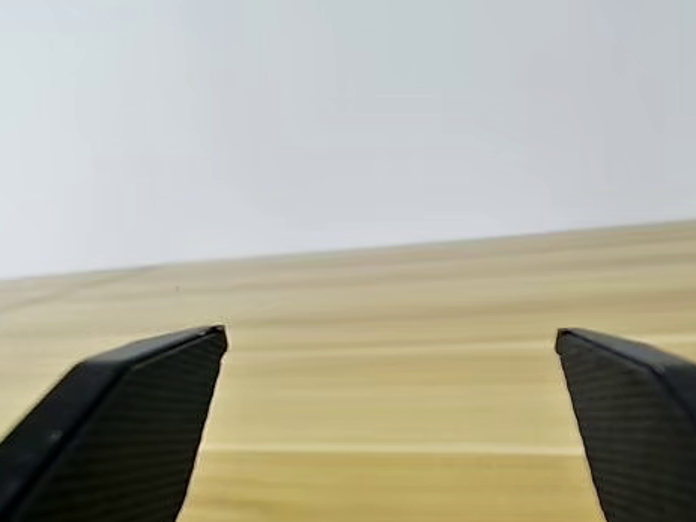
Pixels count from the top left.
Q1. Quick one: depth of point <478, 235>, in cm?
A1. 55.3 cm from the camera.

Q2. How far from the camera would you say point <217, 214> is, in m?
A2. Point <217, 214> sits about 0.625 m away.

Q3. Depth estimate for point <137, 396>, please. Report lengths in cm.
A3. Estimated at 6.9 cm.

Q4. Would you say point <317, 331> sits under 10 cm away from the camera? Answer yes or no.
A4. No.

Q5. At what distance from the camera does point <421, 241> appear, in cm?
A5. I'd say 57.1 cm.

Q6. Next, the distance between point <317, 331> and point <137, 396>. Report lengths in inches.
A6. It comes to 11.6 in.

